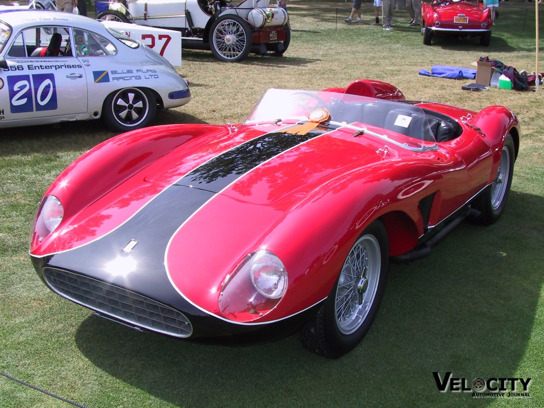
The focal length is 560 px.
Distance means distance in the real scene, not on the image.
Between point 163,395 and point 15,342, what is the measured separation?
0.90 meters

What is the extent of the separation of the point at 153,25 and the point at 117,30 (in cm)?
355

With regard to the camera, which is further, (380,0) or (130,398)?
(380,0)

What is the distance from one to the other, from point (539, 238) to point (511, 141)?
35.2 inches

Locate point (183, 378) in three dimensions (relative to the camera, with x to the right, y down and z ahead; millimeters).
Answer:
(-426, 841, 2693)

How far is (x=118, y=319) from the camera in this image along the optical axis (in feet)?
8.33

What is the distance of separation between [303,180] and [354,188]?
1.22ft

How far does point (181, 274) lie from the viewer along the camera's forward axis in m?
2.49

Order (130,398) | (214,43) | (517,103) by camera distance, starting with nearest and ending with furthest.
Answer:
1. (130,398)
2. (517,103)
3. (214,43)

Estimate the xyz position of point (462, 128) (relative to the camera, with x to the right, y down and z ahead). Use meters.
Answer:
(1.40, -0.56, 4.10)

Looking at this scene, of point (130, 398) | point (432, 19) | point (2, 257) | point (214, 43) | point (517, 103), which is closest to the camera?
point (130, 398)

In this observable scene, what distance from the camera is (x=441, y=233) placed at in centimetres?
362

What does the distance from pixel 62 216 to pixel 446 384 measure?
2159 mm

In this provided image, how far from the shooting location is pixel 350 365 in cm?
282

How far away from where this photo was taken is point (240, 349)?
292cm

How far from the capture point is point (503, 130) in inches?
172

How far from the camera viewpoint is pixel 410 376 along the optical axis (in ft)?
9.04

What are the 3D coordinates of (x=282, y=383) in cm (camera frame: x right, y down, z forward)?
(5, 86, 269)

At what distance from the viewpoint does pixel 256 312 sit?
7.75 ft

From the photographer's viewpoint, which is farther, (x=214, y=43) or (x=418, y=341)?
(x=214, y=43)

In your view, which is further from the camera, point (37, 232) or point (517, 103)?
point (517, 103)

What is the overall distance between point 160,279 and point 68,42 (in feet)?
15.9

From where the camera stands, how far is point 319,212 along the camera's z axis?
8.56 ft
